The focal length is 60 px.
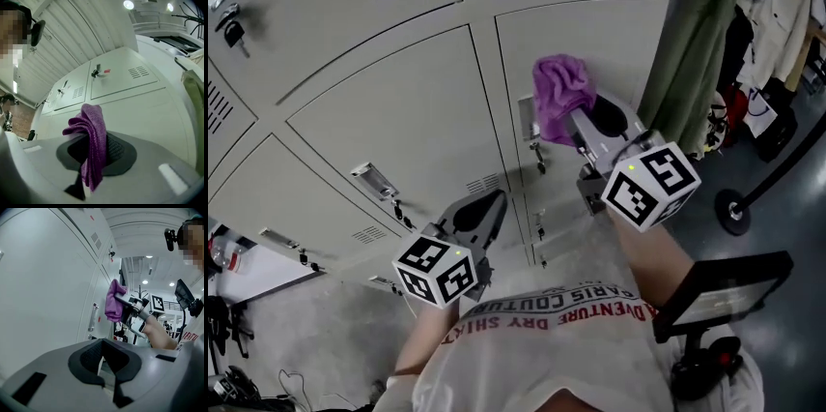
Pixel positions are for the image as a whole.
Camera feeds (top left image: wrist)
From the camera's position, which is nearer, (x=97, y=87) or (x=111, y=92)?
(x=111, y=92)

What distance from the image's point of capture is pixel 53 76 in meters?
1.595

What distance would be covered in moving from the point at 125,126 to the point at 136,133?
0.110 ft

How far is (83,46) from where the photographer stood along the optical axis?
1.042 meters

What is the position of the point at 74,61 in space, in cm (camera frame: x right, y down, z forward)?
(-73.3, -109.2, 135.4)

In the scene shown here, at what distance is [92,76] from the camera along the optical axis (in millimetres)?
253

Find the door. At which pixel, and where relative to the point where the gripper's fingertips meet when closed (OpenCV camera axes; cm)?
[120, 81], offset (8.6, -13.1, 11.5)

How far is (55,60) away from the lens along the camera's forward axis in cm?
118.2

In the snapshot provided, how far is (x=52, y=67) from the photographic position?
4.286 feet

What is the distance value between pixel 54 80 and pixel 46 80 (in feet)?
1.227

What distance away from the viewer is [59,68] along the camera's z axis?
1.407 meters

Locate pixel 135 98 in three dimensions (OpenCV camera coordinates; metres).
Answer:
(0.100, -0.010, 0.169)

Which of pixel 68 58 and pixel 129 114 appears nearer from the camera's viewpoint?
pixel 129 114

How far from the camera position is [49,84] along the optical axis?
72.87 inches

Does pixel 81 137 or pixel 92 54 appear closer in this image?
pixel 81 137

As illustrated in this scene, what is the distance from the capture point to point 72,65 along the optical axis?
56.30 inches

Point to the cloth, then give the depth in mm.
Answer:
[93, 135], 80 mm

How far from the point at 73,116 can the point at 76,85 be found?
0.196 metres

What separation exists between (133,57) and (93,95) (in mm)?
304
